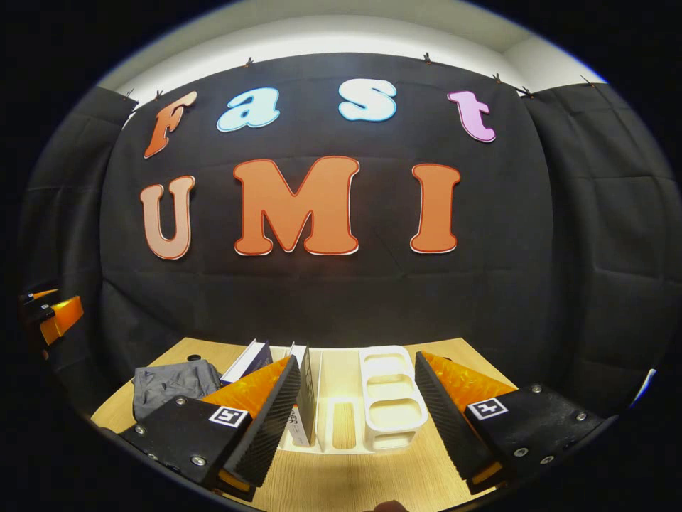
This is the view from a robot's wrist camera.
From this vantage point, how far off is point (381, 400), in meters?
Approximately 0.309 m.

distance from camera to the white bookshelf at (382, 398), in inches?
Approximately 12.3 in.

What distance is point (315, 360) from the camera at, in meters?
Approximately 0.469 m.

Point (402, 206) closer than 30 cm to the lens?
No.

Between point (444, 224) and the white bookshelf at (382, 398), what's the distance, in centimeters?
Approximately 56.8 cm.

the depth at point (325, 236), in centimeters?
Approximately 64.4 cm.

